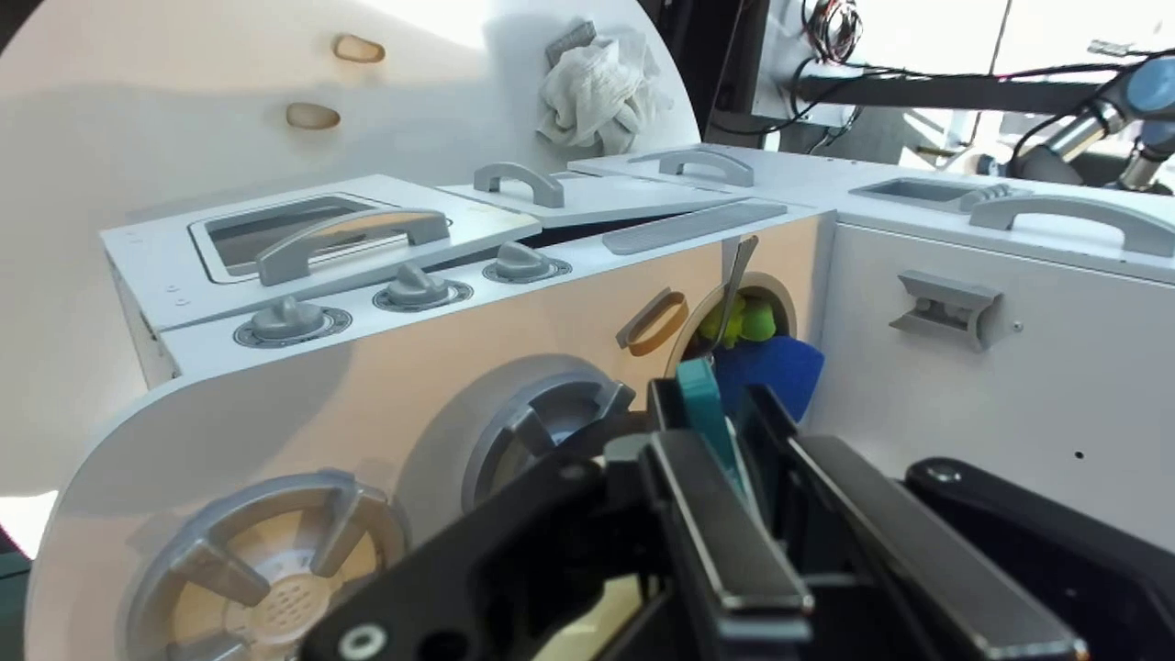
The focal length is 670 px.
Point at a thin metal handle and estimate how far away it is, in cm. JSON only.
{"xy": [283, 260], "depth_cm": 40.7}
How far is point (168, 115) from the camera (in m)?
0.625
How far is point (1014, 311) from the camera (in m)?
0.488
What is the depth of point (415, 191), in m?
0.610
